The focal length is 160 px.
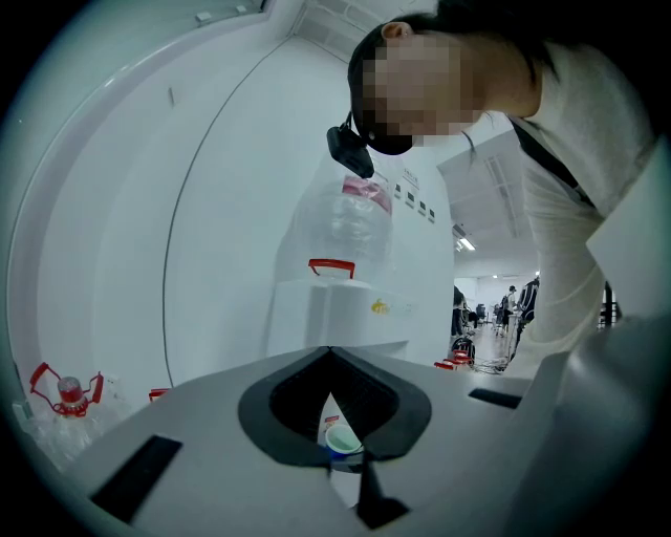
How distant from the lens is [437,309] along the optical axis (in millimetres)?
1009

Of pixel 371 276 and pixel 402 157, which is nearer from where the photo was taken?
pixel 371 276

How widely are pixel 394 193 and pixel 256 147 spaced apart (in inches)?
28.88

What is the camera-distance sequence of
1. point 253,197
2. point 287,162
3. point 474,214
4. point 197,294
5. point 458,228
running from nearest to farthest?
point 197,294, point 253,197, point 287,162, point 474,214, point 458,228

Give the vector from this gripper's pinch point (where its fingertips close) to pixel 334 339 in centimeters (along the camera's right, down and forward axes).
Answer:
(-0.9, 6.3, 13.4)

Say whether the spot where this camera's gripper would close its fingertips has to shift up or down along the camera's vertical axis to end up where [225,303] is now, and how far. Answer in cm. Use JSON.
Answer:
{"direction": "down", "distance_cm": 5.0}

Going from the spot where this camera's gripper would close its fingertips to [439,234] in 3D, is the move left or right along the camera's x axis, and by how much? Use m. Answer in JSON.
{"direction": "right", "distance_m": 0.818}

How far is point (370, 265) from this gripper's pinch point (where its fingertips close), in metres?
0.32

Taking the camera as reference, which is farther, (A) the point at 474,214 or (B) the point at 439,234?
(A) the point at 474,214

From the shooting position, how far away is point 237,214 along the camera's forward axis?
0.43 m

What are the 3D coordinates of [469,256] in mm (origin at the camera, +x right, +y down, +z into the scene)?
(5091, -452, 4950)

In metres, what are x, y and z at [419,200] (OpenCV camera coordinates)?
(0.592, -0.475, 0.982)

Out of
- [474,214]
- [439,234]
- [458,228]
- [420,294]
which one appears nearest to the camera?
[420,294]

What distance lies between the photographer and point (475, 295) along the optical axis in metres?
4.95

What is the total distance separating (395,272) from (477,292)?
675.8cm

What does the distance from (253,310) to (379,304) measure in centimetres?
36.7

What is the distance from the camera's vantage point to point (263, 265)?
46.5cm

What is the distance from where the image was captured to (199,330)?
35.0 centimetres

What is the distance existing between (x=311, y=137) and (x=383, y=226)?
21.77 inches

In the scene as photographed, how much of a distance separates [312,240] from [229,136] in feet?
1.73

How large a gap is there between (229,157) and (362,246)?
54.5cm

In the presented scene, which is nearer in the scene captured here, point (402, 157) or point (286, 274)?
point (286, 274)

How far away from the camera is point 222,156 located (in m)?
0.40

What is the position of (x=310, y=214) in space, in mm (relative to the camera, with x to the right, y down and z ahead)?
(-69, -150, 423)

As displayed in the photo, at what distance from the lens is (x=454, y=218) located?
4.01 m

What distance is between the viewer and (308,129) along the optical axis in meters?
0.58

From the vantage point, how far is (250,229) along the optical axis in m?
0.45
